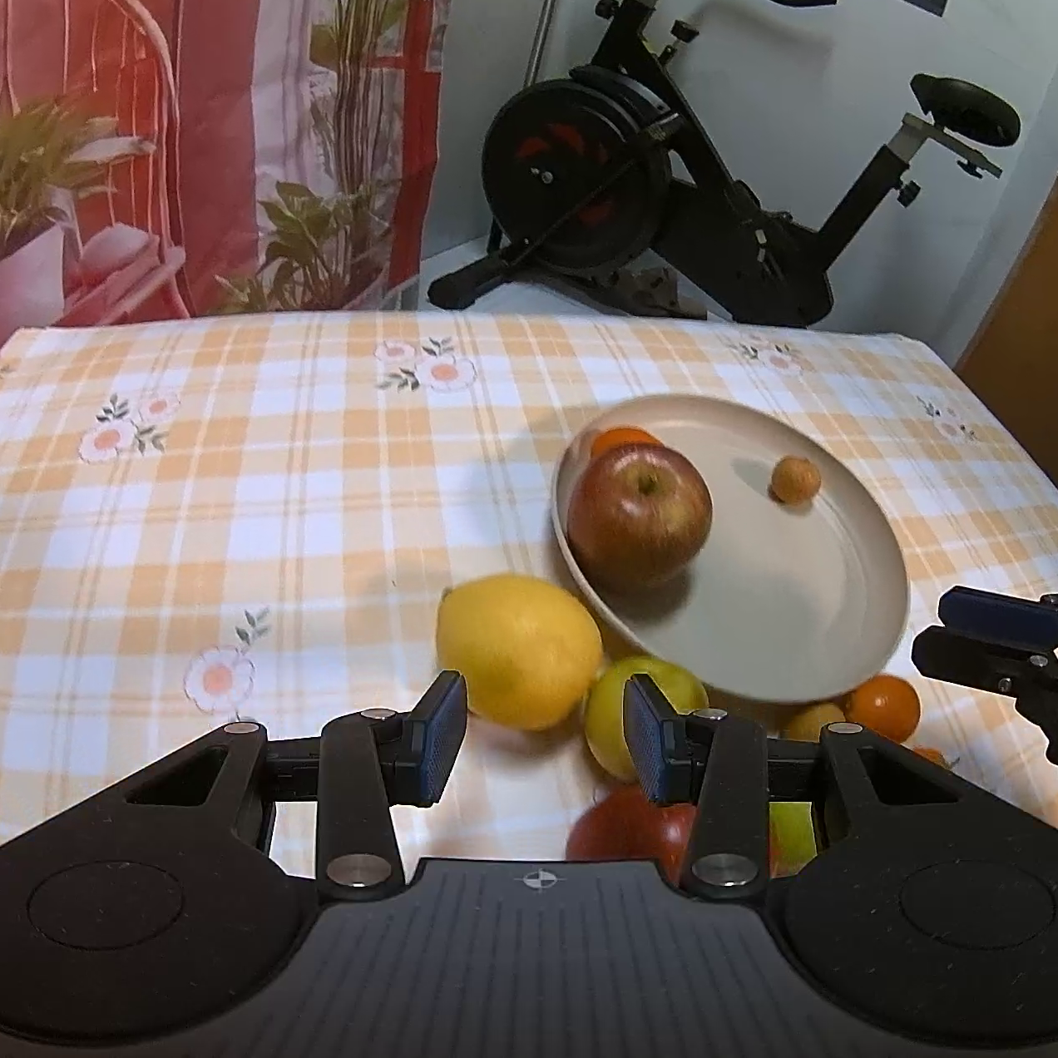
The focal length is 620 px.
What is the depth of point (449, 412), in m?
0.355
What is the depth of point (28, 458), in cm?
27.7
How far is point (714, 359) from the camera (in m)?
0.446
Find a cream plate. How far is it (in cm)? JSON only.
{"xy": [792, 605], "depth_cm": 29.9}
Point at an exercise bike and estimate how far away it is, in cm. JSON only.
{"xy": [584, 192], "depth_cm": 119.7}
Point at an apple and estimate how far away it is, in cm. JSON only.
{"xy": [639, 507], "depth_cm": 24.8}
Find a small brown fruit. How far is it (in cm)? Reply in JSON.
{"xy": [796, 477], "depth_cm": 33.2}
